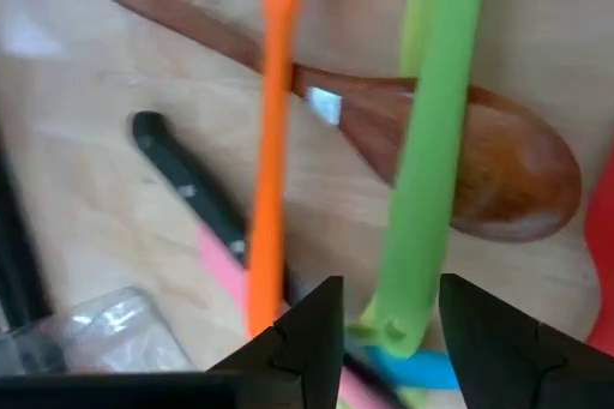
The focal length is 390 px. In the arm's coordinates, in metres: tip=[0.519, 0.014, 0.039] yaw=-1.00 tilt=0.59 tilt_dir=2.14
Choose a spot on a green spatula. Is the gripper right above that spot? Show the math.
Green spatula: at (427, 180)
Where the gripper would land: (402, 274)
Gap right in the picture ≈ 0.005 m
Gap up in the picture ≈ 0.030 m
Picture right, in the arm's axes = (cos(yaw), sin(yaw)) = (cos(-1.00), sin(-1.00)) = (0.540, -0.841)
Picture up, in the arm's axes = (-sin(yaw), cos(yaw)) = (0.841, 0.540)
Move = gap right × picture right + gap up × picture up = 0.005 × (0.540, -0.841) + 0.030 × (0.841, 0.540) = (0.028, 0.012) m
New position = tip + move = (0.519, 0.014) + (0.028, 0.012) = (0.547, 0.026) m
Length of the move = √(0.028² + 0.012²) = 0.030 m
Lined up (within 0.02 m)? 0.030 ≥ 0.02, so no
